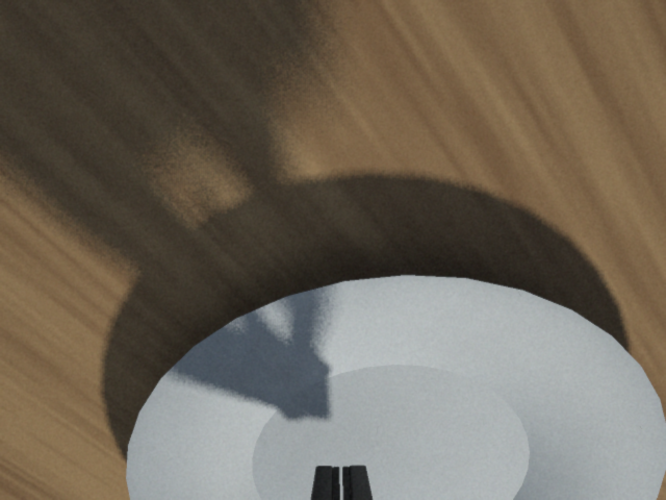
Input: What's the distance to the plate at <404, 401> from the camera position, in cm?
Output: 13.0
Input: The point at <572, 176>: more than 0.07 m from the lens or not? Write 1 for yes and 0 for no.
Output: 1
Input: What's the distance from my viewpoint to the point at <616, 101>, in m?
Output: 0.098
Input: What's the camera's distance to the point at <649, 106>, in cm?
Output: 9.8
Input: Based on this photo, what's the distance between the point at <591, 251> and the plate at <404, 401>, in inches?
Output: 2.4
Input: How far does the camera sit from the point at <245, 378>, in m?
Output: 0.116
